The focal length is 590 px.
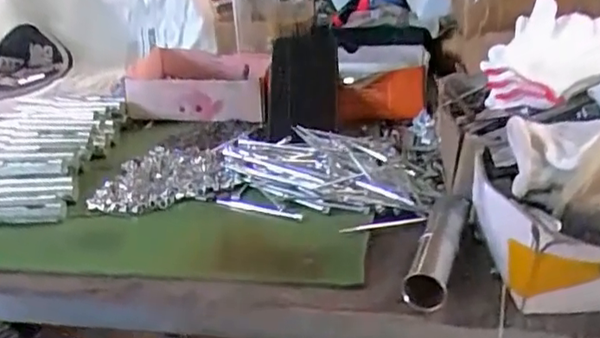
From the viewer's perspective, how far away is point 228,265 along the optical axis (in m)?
0.460

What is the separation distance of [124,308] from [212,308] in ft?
0.236

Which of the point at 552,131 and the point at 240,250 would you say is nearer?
the point at 552,131

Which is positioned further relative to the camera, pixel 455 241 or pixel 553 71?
pixel 553 71

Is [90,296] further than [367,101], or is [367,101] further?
[367,101]

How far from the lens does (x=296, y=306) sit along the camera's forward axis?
41.8cm

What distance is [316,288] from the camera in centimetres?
41.7

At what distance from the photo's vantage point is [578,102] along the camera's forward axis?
47.7 cm

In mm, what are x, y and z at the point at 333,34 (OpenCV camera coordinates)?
(45, -181, 794)

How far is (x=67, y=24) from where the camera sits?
1.078 meters

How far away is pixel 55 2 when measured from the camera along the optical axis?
106.8 cm

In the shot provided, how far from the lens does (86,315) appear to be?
47.1cm

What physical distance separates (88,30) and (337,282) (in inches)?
32.80

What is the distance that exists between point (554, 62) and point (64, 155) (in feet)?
1.548

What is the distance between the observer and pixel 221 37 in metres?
1.060

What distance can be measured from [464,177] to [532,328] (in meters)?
0.144

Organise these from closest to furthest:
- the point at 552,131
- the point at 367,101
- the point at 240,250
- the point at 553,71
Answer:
1. the point at 552,131
2. the point at 240,250
3. the point at 553,71
4. the point at 367,101

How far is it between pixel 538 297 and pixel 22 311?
1.297 ft

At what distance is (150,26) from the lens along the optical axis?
96.3 centimetres

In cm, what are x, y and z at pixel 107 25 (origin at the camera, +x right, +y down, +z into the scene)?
(-33.4, -24.9, 102.1)

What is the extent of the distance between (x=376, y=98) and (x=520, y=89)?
8.61 inches

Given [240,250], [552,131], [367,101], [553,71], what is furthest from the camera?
[367,101]

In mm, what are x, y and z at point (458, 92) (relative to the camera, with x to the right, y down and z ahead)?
(150, -72, 560)
